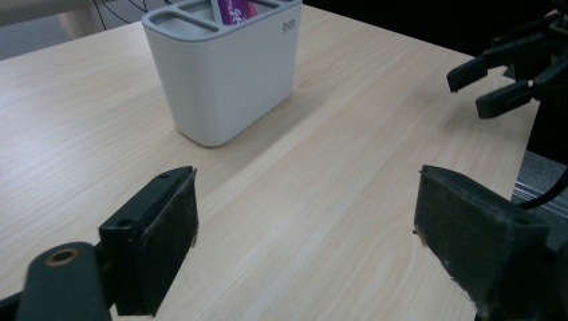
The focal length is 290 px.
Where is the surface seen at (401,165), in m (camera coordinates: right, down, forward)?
(0.117, 0.004, 0.289)

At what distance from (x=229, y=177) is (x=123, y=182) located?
92mm

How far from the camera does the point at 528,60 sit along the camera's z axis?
0.296 meters

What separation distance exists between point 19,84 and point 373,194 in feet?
1.428

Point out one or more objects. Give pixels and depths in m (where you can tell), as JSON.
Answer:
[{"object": "tube", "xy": [232, 10]}, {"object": "holder", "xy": [224, 67], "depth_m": 0.237}]

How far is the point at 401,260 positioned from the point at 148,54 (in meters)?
0.428

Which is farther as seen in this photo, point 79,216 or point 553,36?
point 553,36

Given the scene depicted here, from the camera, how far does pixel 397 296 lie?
0.198 m

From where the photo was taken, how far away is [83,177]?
0.257 m

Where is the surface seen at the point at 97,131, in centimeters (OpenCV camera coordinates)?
(-19.5, -3.0, 30.1)

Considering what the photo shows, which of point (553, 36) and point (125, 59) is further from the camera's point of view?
point (125, 59)

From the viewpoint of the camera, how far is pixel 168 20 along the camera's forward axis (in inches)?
9.87

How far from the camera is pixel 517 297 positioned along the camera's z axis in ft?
0.212

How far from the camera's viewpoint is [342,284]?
0.202 m

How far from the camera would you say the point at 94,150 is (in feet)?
0.924

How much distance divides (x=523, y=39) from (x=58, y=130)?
1.594 feet

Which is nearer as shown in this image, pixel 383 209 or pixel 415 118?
pixel 383 209

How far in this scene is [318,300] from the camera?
194mm
